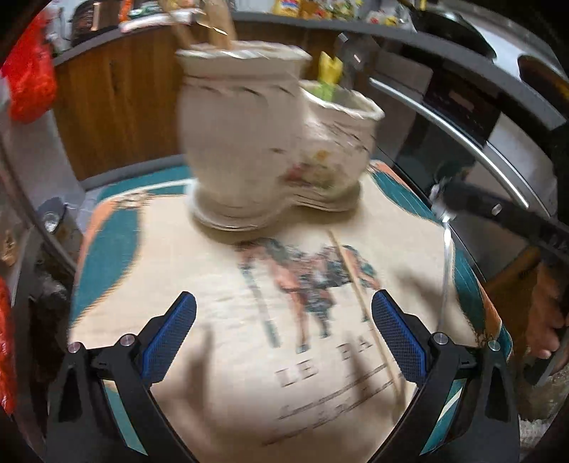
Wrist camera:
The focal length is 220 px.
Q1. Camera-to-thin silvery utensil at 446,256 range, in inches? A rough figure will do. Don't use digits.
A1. Eight inches

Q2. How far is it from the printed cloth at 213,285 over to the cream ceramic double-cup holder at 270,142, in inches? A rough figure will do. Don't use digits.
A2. Four inches

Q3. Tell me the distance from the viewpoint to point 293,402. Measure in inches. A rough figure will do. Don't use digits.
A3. Five inches

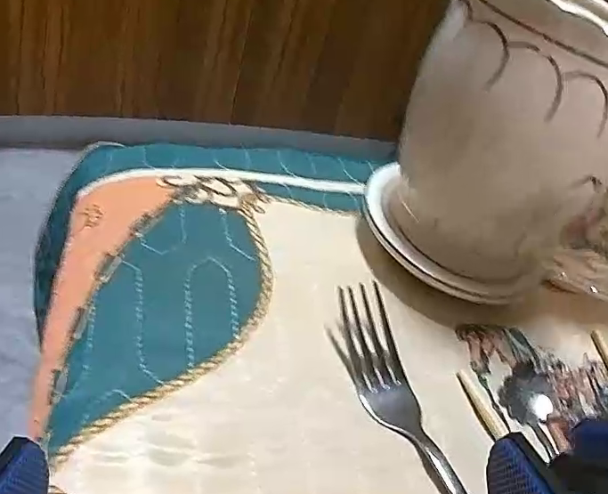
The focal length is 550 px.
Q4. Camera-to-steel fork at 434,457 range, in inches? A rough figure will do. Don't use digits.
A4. Eight inches

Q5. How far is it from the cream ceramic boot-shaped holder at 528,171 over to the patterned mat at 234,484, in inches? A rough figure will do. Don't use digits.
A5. Six inches

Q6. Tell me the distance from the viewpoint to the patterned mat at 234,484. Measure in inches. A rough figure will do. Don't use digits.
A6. Six inches

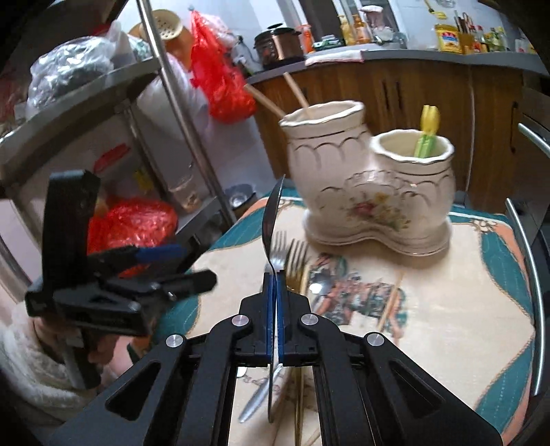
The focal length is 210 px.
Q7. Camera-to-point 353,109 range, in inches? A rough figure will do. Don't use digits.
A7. Six inches

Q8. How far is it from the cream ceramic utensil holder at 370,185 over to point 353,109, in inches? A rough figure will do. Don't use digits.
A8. Three inches

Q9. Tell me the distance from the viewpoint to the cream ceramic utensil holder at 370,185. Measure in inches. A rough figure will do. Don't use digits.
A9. Seven inches

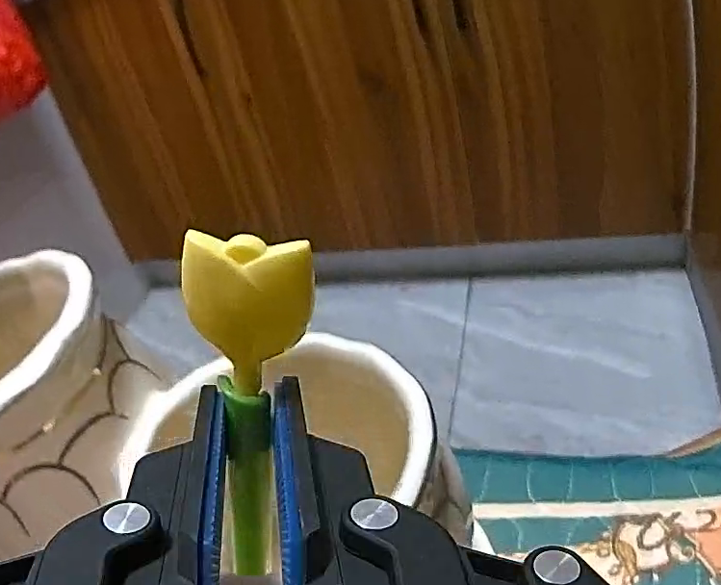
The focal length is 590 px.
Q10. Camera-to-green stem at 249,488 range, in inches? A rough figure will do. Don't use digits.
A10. Five inches

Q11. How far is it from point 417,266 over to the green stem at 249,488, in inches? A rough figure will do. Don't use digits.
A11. Forty-two inches

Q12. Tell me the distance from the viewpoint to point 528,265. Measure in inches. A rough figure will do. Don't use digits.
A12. Forty-four inches

